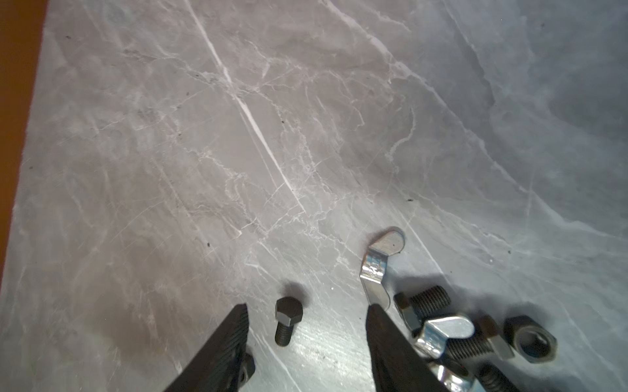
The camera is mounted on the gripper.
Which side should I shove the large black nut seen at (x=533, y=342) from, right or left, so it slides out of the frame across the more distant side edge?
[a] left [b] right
[b] right
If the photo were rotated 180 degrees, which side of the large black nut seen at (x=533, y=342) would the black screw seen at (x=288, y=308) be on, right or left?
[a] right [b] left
[a] right
